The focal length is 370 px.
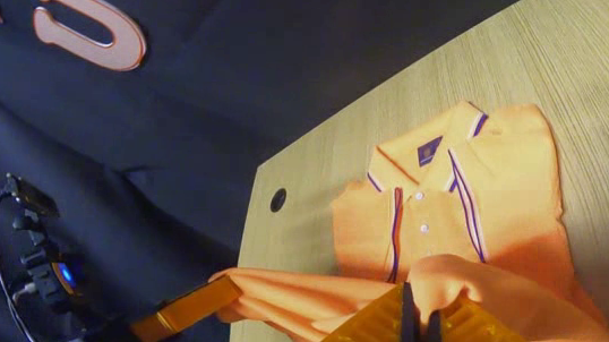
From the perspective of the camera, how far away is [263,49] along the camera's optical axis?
0.572 meters

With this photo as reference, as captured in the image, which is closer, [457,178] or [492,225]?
[492,225]

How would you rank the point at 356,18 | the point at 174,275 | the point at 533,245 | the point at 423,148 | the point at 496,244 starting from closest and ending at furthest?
the point at 533,245
the point at 496,244
the point at 423,148
the point at 356,18
the point at 174,275

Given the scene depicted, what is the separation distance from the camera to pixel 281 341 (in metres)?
0.500

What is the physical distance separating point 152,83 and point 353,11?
45.1 cm

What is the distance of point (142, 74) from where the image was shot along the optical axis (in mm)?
670

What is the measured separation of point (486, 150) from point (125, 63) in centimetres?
68.0

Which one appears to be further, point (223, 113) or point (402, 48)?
point (223, 113)

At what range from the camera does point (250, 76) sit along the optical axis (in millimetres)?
640

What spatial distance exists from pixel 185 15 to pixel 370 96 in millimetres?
356

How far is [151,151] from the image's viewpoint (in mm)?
874

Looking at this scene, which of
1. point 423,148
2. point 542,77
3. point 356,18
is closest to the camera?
point 542,77

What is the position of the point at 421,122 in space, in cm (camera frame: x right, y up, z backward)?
(15.3, 7.2, -45.9)

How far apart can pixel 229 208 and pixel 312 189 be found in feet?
1.487

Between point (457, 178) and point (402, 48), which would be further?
point (402, 48)

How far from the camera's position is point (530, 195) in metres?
0.270

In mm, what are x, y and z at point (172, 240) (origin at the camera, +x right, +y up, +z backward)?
(-378, -220, -955)

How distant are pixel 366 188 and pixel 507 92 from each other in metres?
0.227

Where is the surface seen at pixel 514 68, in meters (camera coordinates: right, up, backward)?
(0.242, 0.137, -0.360)

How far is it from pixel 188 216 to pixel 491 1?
3.028 ft

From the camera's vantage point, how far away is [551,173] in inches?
10.27

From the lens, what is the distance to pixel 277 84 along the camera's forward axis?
0.649 meters

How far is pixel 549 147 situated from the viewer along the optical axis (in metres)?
0.271
